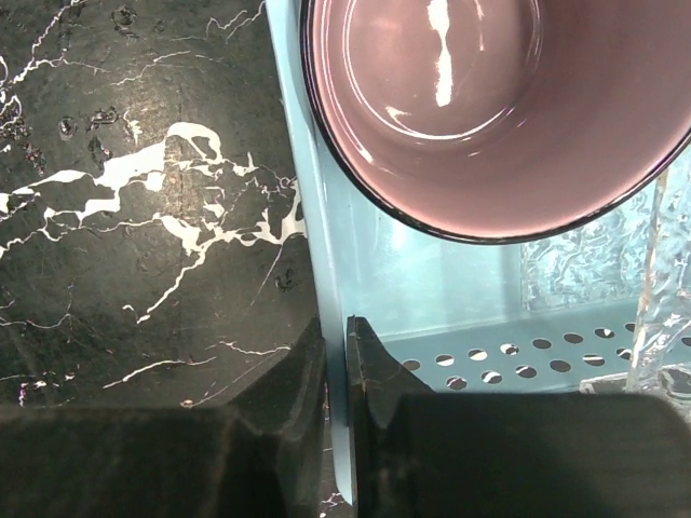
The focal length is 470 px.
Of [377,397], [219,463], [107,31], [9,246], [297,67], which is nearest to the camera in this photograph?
[219,463]

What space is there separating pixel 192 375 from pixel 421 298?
112 millimetres

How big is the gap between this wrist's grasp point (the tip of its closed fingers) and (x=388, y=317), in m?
0.066

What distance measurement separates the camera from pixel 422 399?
0.110 ft

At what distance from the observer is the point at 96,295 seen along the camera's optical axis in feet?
0.656

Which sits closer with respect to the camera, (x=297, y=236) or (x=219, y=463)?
(x=219, y=463)

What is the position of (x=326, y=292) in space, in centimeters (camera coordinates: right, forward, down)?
(-0.5, 11.8, 0.9)

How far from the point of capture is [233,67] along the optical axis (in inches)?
6.86

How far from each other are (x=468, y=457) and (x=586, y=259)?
0.206m

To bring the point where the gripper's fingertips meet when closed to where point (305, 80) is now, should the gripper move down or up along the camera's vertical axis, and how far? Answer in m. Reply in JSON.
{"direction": "up", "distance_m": 0.058}

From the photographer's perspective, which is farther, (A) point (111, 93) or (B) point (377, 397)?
(A) point (111, 93)

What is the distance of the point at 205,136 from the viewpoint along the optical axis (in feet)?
0.596

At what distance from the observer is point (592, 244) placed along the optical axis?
8.21 inches

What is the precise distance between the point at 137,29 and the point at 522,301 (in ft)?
0.631

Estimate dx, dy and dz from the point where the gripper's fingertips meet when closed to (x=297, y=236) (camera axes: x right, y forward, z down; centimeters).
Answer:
(-1.8, 5.1, -3.0)

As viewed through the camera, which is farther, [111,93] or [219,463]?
[111,93]

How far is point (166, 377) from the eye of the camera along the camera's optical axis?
21.7 centimetres

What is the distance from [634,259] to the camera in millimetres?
212

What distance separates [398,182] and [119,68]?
0.121m

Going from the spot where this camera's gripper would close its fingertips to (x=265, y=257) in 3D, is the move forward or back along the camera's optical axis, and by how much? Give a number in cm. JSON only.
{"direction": "forward", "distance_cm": 5.3}

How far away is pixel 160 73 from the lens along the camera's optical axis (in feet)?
0.566

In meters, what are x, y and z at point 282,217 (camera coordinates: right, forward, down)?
(-0.026, 0.197, -0.017)

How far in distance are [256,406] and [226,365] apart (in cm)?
15.1

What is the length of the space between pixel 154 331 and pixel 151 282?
0.024 metres

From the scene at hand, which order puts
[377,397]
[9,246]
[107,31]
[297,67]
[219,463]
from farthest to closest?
[9,246], [107,31], [297,67], [377,397], [219,463]

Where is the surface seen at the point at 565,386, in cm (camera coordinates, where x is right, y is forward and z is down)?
(8.9, 18.9, 5.2)

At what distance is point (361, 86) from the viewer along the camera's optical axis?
0.170 m
